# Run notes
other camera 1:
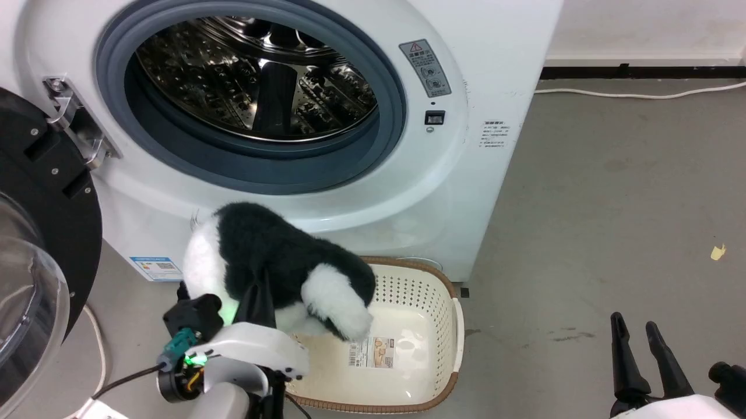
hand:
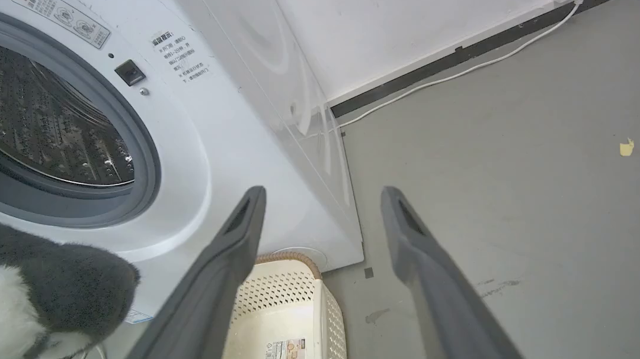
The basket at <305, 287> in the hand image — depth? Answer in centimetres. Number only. 52
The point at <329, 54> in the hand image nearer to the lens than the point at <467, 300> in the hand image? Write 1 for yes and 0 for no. 0
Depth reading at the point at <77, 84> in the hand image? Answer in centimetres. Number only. 29
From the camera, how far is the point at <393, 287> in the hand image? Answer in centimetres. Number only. 52
